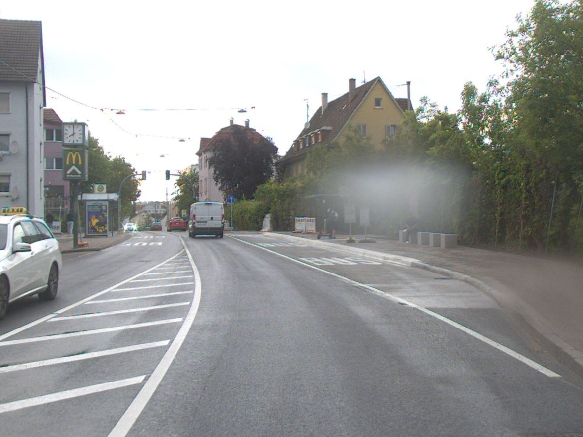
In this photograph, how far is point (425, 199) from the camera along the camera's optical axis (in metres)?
39.5

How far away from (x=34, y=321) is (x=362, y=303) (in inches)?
207

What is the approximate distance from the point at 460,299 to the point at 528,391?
23.9 feet

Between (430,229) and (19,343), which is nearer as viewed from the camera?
(19,343)

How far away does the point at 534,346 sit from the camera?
9001 mm

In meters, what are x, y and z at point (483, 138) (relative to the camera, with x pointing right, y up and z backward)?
(7.56, 3.01, -31.26)

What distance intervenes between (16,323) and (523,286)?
9.03m

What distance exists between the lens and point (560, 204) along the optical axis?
23.3m

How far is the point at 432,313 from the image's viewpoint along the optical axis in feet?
39.9

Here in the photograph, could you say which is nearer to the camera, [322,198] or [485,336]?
[485,336]

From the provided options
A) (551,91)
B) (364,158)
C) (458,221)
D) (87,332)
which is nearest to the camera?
(87,332)

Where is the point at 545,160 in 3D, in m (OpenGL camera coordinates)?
(7.86, 1.71, -24.49)

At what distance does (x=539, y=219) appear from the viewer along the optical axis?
25.0 metres

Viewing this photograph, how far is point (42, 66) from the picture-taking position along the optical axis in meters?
61.7

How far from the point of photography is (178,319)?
11675mm

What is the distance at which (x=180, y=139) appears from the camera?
61.2m

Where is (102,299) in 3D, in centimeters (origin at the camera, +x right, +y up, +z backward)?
(-336, -137, -1439)

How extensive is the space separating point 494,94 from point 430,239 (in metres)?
6.88

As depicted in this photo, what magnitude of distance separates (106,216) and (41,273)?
37439mm

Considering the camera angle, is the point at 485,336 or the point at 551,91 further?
the point at 551,91

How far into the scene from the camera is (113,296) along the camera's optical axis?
15.3 metres

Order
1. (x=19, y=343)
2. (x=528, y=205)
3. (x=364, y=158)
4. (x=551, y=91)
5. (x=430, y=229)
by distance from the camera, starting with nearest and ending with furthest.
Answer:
(x=19, y=343), (x=551, y=91), (x=528, y=205), (x=430, y=229), (x=364, y=158)

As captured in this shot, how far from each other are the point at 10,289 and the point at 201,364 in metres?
5.37
